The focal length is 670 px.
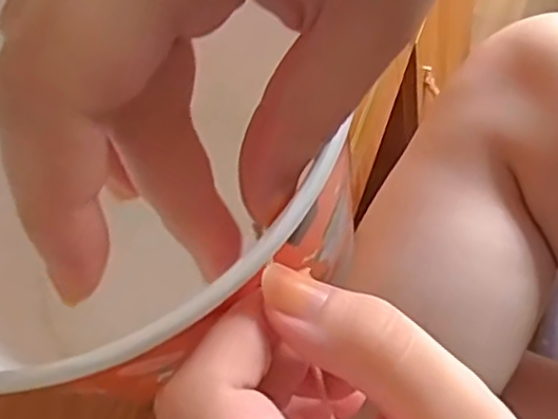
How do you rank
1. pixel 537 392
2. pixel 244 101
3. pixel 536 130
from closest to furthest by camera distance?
pixel 244 101
pixel 536 130
pixel 537 392

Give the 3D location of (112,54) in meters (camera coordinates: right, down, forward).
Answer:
(-0.028, -0.027, 0.118)

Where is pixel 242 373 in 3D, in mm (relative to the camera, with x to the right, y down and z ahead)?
(-7, 36, 159)

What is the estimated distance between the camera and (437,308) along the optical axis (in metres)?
0.388

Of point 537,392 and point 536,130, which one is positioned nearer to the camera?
point 536,130

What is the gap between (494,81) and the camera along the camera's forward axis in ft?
1.326

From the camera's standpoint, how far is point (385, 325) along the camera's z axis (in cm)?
16.2

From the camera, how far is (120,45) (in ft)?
0.387

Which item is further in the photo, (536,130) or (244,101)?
(536,130)

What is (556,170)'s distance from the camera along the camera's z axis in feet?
1.293

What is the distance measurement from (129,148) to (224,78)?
28mm

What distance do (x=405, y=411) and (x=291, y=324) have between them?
33 mm

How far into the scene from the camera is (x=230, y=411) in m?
0.154

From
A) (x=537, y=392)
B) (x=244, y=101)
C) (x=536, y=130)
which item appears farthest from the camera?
(x=537, y=392)

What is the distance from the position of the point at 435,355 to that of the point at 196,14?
9.8 centimetres

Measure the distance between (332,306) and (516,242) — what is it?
10.70 inches

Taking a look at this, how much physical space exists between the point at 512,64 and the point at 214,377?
0.320 metres

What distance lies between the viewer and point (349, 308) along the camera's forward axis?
0.164 meters

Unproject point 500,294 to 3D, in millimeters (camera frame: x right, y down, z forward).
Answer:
(134, 52, 396)

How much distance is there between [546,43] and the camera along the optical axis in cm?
40.5

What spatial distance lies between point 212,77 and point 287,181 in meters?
0.030

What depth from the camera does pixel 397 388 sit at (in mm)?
160
